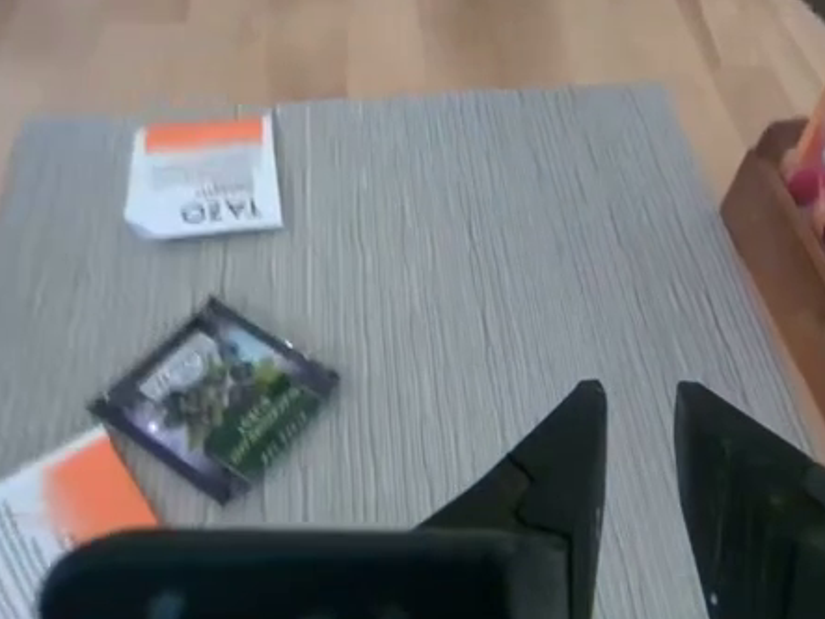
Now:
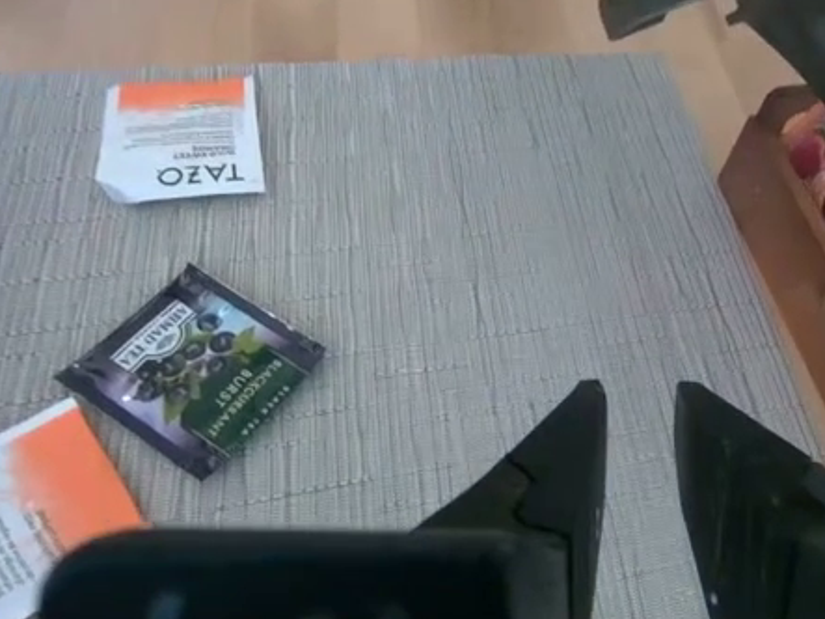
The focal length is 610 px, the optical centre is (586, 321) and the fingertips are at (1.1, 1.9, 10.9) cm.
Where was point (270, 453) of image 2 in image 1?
[289, 478]
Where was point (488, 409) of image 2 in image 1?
[497, 430]
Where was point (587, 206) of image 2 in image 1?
[591, 233]
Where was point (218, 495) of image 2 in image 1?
[239, 518]
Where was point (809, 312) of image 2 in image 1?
[810, 337]
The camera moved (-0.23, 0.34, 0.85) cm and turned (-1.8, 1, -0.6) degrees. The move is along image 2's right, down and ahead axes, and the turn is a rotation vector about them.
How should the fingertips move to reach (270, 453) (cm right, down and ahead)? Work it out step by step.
Match in image 1: (289, 478)
Lens distortion: small
Without the rotation = (289, 478) rotated by (1.8, -1, 0.6) degrees = (276, 456)
Disparity in x = 276 − 270 = 6 px, too small to triangulate
Depth by eye ≈ 22.9 cm
Right of the camera = (x − centre x) × depth ÷ focal length = (270 − 586) × 22.9 ÷ 610 = -11.9 cm
Down from the camera = (y − centre y) × depth ÷ focal length = (453 − 321) × 22.9 ÷ 610 = 5.0 cm
Offset = (right, down, depth) − fingertips = (-11.9, 5.0, 22.9) − (1.1, 1.9, 10.9) = (-13.0, 3.1, 12.0) cm
Between the fingers? no
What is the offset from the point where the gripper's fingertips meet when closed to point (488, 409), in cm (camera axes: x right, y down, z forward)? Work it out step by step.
Match in image 1: (497, 430)
Lens distortion: small
Without the rotation = (497, 430) rotated by (1.8, -1, 0.6) degrees = (486, 410)
Disparity in x = 486 − 488 = -2 px, too small to triangulate
Depth by eye ≈ 25.1 cm
Right of the camera = (x − centre x) × depth ÷ focal length = (488 − 586) × 25.1 ÷ 610 = -4.0 cm
Down from the camera = (y − centre y) × depth ÷ focal length = (409 − 321) × 25.1 ÷ 610 = 3.6 cm
Offset = (right, down, depth) − fingertips = (-4.0, 3.6, 25.1) − (1.1, 1.9, 10.9) = (-5.1, 1.7, 14.2) cm
Between the fingers? no
